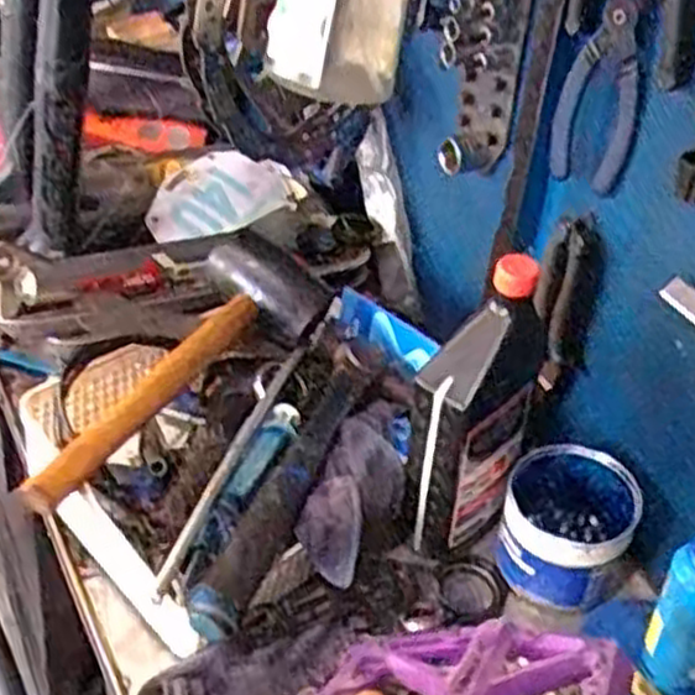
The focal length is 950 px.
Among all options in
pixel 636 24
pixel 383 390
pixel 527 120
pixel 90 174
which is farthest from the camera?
pixel 90 174

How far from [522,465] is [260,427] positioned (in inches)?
8.41

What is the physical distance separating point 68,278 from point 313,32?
1.471 feet

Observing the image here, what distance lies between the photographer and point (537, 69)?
0.726 meters

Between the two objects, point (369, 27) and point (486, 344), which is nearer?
point (369, 27)

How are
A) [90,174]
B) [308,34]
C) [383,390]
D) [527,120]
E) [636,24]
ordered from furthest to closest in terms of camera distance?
[90,174], [383,390], [527,120], [636,24], [308,34]

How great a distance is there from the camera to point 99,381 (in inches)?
31.66

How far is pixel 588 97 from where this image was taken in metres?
0.694

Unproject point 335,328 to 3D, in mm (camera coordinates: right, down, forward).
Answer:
(-11, -17, 864)

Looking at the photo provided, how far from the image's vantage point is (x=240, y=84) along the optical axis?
54.1cm

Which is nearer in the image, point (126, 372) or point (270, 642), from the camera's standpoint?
point (270, 642)

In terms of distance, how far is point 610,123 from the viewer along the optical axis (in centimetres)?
69.2

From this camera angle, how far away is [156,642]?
2.341 feet

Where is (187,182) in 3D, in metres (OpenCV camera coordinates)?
(-0.169, -0.174, 1.008)

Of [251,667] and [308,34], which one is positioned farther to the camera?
[251,667]

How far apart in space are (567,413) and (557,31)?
1.023 ft

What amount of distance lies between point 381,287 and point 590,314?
0.322 meters

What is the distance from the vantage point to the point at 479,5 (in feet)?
2.461

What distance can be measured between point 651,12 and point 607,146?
102 millimetres

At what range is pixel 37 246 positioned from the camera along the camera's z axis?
850mm

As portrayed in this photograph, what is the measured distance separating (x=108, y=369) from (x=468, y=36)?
15.98 inches

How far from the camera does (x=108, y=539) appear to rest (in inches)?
27.44

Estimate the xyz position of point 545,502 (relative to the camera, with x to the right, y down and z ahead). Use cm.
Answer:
(16.5, 12.9, 78.2)
